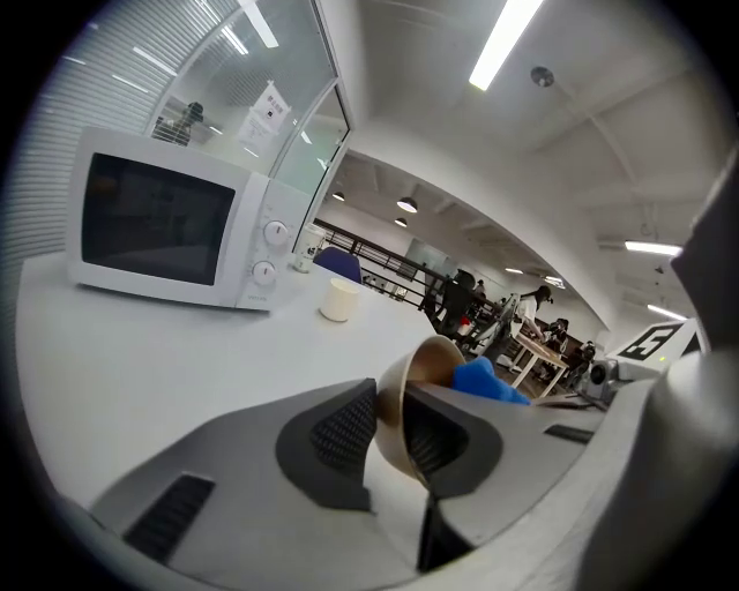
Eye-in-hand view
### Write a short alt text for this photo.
A robot gripper holds a tan, bowl-like container near a table with a microwave in a bright indoor space.

### depth from camera for the bowl at 393,406
Roughly is fine.
9 centimetres

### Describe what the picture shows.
A fisheye view shows a gripper's two jaws pinching the rim of a round container, with a microwave and a small cream cup on a white table and people and furniture in the background.

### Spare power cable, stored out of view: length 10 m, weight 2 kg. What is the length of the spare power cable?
10 m

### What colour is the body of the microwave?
White

### depth from camera for the spot at 356,328
Roughly is fine.
45 centimetres

